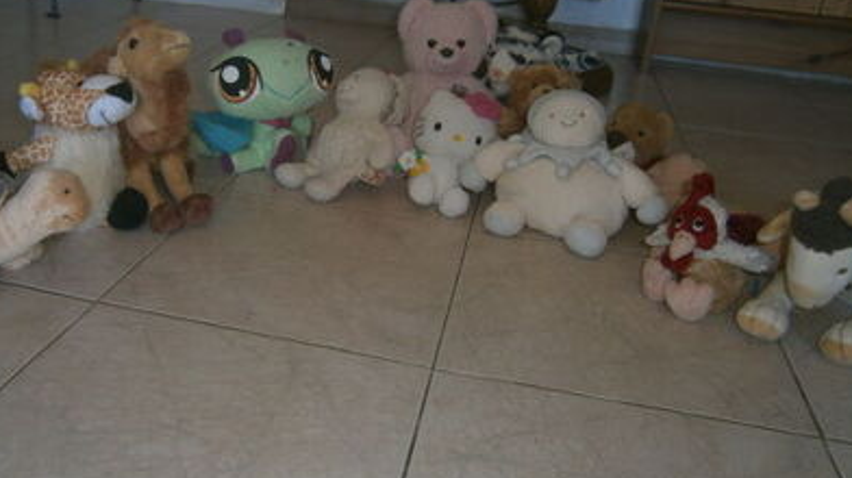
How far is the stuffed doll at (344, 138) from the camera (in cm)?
108.0
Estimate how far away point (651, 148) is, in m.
1.063
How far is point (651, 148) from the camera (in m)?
1.063
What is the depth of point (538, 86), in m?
1.149
